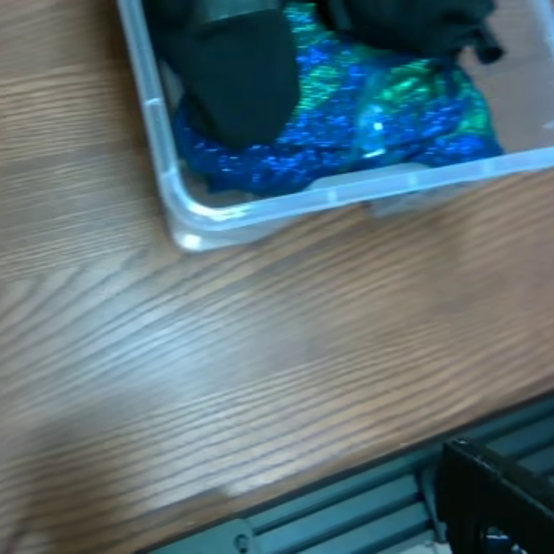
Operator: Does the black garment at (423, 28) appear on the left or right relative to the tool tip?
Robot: Right.
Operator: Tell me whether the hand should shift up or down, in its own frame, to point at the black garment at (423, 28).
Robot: Up.
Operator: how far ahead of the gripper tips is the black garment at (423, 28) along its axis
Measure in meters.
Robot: 0.266 metres.
